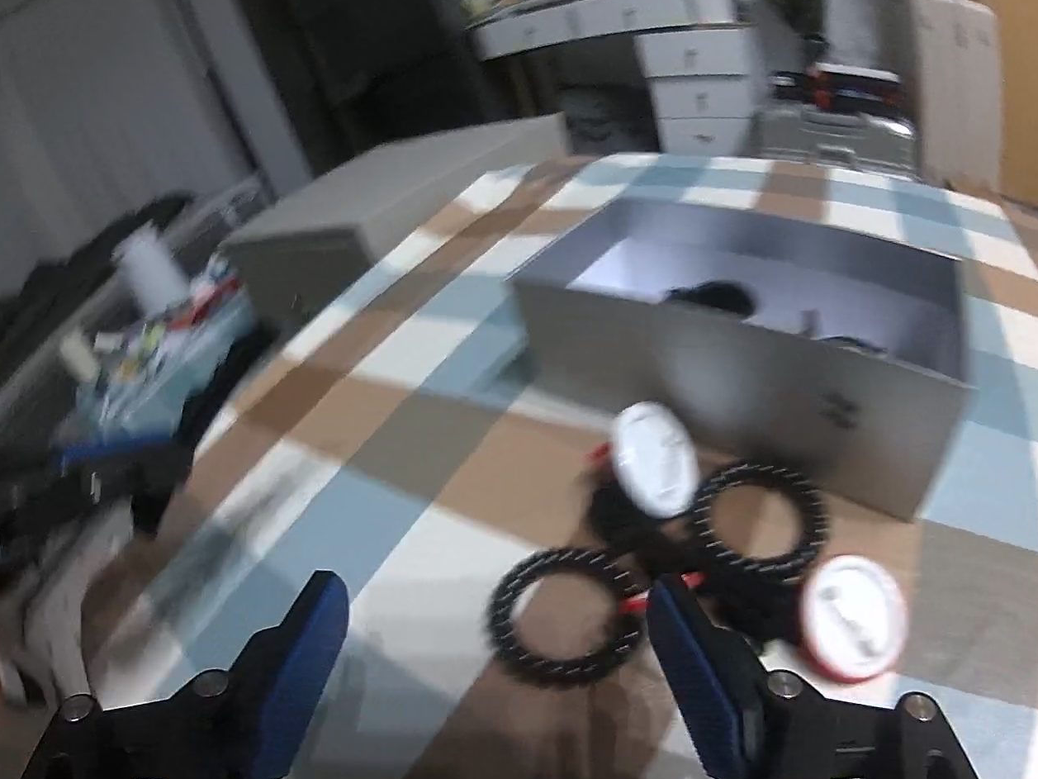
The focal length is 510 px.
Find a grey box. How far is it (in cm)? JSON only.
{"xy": [759, 387], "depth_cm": 15.7}
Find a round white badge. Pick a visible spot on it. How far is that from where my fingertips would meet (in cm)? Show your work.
Where the fingertips would meet: pixel (505, 585), depth: about 12.9 cm
Round white badge: pixel (653, 454), depth: about 17.4 cm
Forward = object depth - fingertip depth = 17.4 - 12.9 = 4.5 cm
Right of the fingertips: about 5.2 cm
Down from the fingertips: about -3.3 cm
Distance = sqrt(forward^2 + right^2 + down^2) = sqrt(4.5^2 + 5.2^2 + (-3.3)^2) = 7.6 cm
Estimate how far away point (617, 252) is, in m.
0.260
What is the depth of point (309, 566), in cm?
21.0
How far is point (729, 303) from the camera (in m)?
0.199
